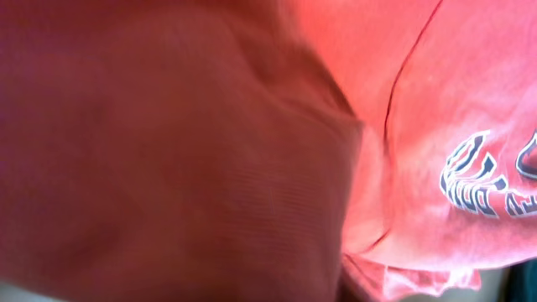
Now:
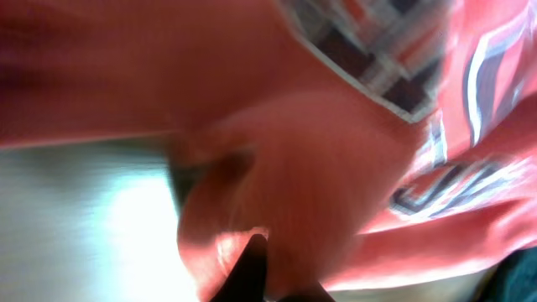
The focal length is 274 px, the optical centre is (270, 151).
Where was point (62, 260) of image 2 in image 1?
out of view
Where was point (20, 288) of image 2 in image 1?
out of view
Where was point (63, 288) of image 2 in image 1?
out of view
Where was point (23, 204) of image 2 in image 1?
out of view
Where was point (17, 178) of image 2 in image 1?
out of view
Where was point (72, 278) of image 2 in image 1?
out of view
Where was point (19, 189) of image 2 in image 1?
out of view
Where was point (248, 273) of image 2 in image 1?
on the gripper
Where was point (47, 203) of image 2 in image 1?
out of view
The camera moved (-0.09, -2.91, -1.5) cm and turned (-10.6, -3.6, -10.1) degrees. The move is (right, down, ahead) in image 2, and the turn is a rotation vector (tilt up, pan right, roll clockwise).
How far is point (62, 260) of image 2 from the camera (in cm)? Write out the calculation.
Same point in image 1: out of view, so can't triangulate
Depth by eye ≈ 9.3 cm
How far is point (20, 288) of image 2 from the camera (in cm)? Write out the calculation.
Same point in image 1: out of view, so can't triangulate
Depth by eye ≈ 9.3 cm
